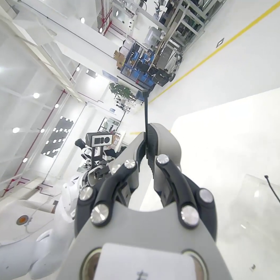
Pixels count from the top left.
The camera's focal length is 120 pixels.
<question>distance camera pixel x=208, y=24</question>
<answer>248cm</answer>
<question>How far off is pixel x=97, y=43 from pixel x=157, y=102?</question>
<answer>367cm</answer>
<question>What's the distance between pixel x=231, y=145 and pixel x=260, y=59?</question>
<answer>146cm</answer>
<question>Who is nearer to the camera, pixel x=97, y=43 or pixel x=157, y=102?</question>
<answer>pixel x=157, y=102</answer>
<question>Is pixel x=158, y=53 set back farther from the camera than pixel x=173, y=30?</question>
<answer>yes</answer>
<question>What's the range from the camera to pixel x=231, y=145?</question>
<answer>32cm</answer>
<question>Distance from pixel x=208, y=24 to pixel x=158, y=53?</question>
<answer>155cm</answer>
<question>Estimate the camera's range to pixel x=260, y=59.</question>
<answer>106cm</answer>
